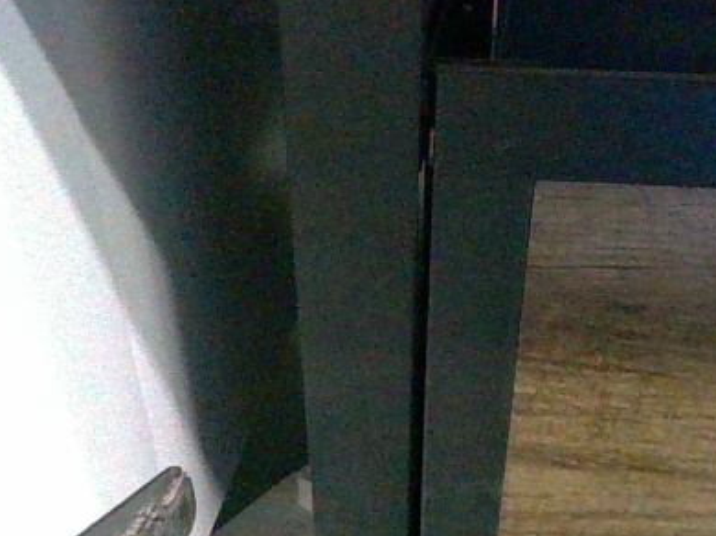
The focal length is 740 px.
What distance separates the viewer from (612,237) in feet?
0.659

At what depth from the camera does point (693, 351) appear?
0.697ft

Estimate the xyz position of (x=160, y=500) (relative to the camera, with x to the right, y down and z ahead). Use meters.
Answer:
(-0.024, 0.028, 0.089)

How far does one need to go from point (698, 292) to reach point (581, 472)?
0.077 metres

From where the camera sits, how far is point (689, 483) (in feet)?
0.772

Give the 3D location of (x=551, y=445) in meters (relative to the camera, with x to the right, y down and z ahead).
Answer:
(0.065, 0.059, 0.238)

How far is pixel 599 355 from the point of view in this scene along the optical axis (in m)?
0.219

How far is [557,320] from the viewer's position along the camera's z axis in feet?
0.707

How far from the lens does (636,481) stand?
0.239 metres

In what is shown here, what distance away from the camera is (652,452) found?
0.761 feet

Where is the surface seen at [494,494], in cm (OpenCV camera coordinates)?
(4.5, 7.4, 23.2)

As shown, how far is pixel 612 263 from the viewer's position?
20.4cm

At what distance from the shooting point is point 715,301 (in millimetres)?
204
